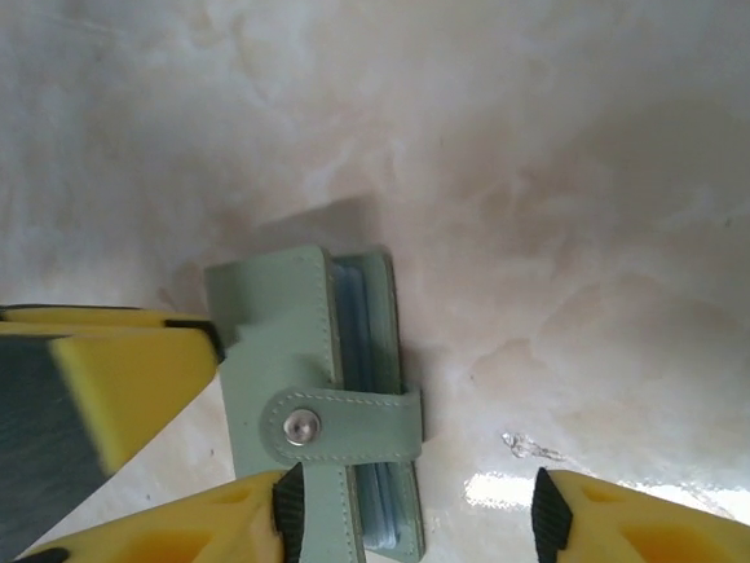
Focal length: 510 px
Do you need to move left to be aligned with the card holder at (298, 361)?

Yep

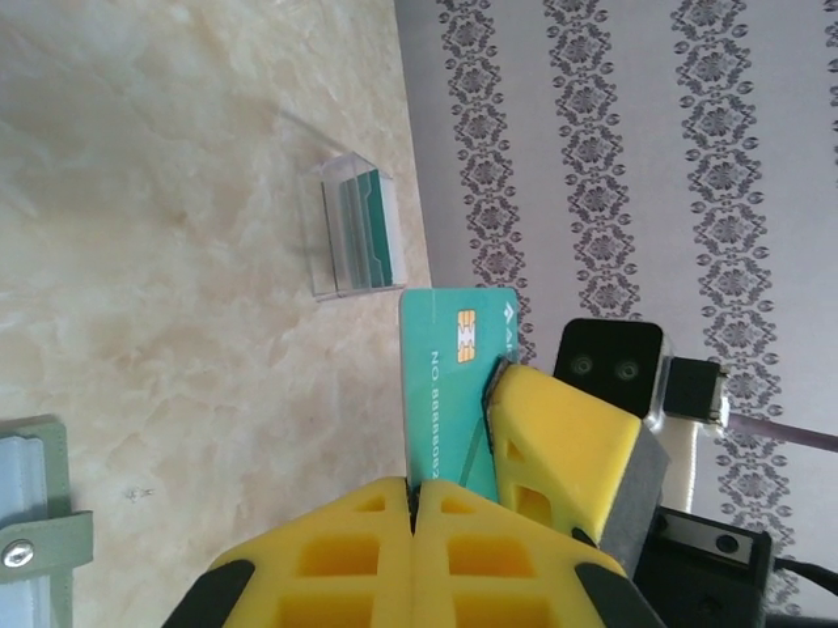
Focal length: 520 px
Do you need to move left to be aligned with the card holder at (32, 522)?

Yep

